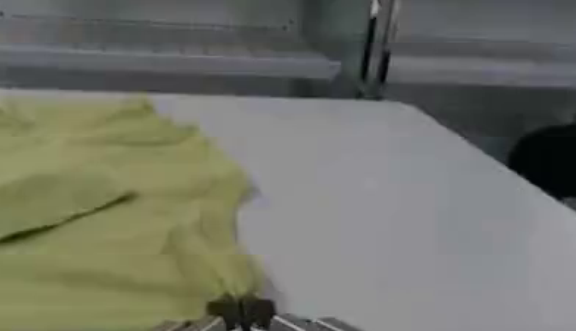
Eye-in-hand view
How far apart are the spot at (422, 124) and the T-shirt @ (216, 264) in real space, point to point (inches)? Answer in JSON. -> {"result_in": 14.8}
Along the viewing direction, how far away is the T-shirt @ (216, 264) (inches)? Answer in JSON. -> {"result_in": 9.6}
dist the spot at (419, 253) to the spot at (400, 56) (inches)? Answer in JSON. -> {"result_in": 42.7}
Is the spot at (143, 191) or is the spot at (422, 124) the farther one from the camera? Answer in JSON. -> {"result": "spot at (422, 124)"}
